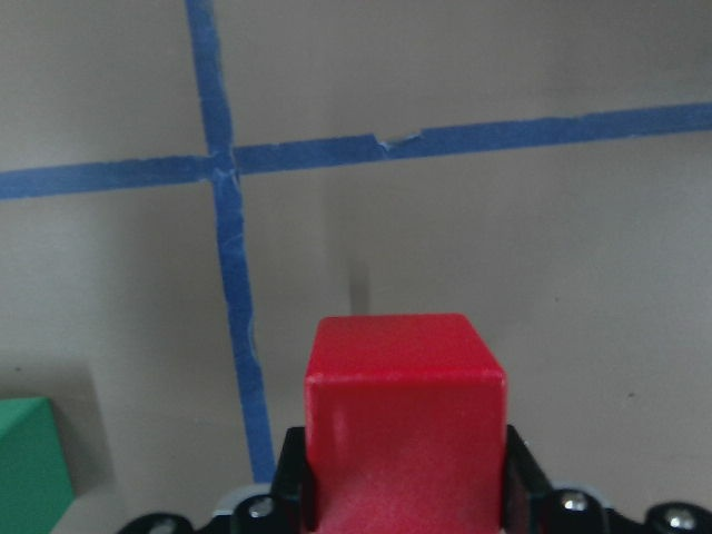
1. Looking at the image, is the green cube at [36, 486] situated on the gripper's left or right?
Left
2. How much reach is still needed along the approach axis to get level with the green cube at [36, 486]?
Around 25 millimetres
